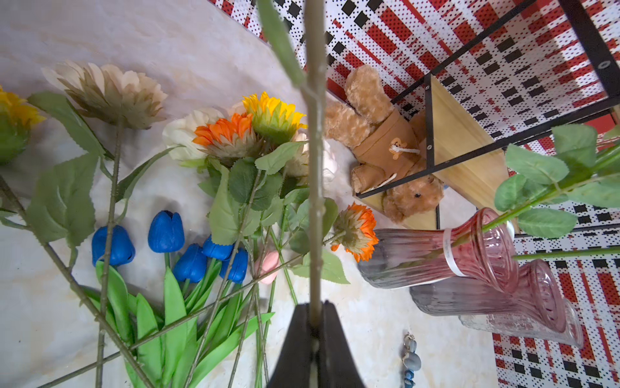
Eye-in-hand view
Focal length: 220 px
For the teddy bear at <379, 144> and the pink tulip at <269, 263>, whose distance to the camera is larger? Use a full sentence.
Of the two, the teddy bear at <379, 144> and the pink tulip at <269, 263>, the farther is the teddy bear.

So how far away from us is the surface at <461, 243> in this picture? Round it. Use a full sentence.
The distance between the lens and the surface at <461, 243> is 28 cm.

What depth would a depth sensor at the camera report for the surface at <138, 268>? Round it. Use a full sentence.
The distance from the camera to the surface at <138, 268> is 25 cm.

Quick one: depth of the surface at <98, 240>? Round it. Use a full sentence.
In camera coordinates, the surface at <98, 240> has a depth of 22 cm.

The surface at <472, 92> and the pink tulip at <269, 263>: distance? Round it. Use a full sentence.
The distance of the surface at <472, 92> from the pink tulip at <269, 263> is about 55 cm.

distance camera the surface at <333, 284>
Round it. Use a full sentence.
Relative to the camera, the surface at <333, 284> sits at a depth of 38 cm.

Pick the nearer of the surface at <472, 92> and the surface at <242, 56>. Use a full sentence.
Looking at the surface at <472, 92> and the surface at <242, 56>, what sits nearer the lens is the surface at <242, 56>.

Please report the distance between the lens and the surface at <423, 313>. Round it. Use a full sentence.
The surface at <423, 313> has a depth from the camera of 48 cm.

